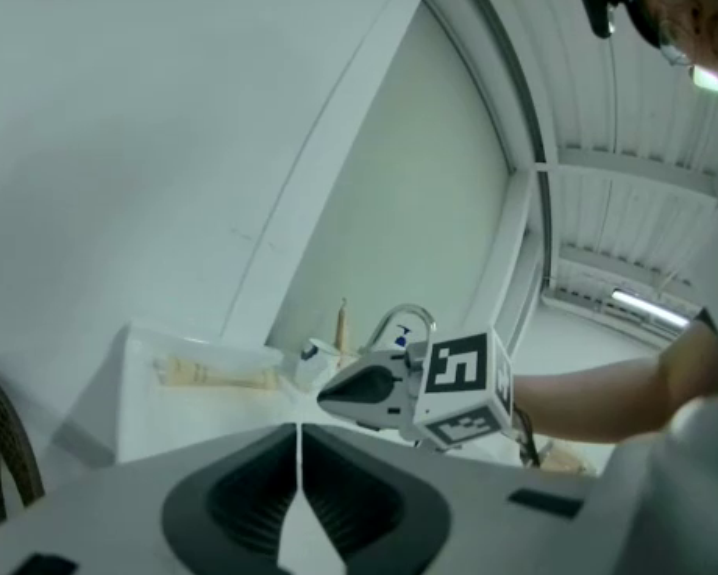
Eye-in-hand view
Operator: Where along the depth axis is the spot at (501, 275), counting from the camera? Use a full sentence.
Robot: The spot at (501, 275) lies at roughly 169.8cm from the camera.
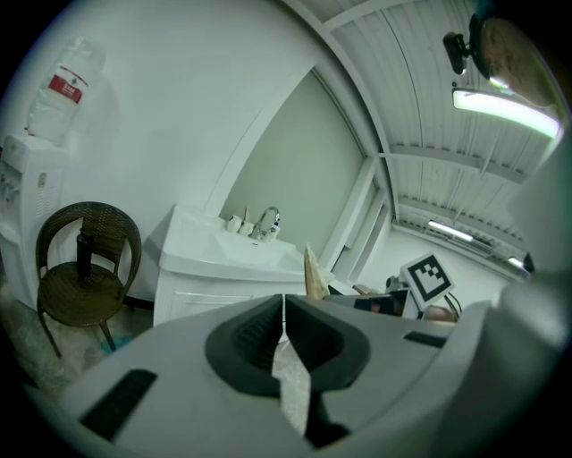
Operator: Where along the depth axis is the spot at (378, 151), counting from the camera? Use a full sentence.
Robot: The spot at (378, 151) lies at roughly 178.5cm from the camera.
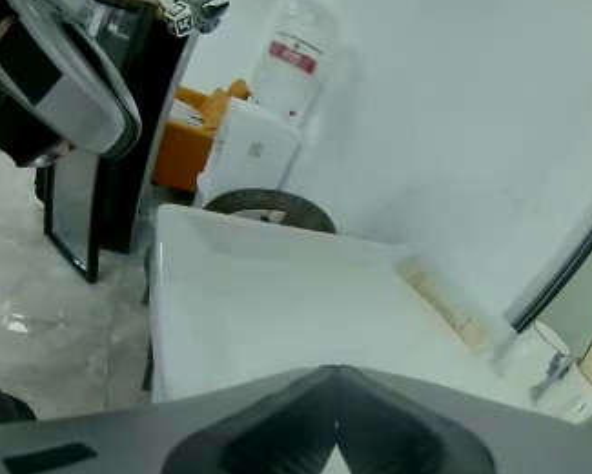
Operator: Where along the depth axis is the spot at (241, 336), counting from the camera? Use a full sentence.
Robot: The spot at (241, 336) lies at roughly 24.3cm from the camera.
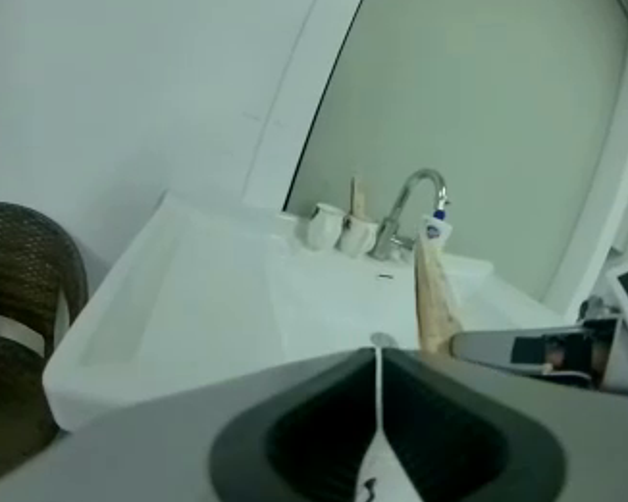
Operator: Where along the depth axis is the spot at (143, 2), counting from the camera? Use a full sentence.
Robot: The spot at (143, 2) lies at roughly 44.8cm from the camera.
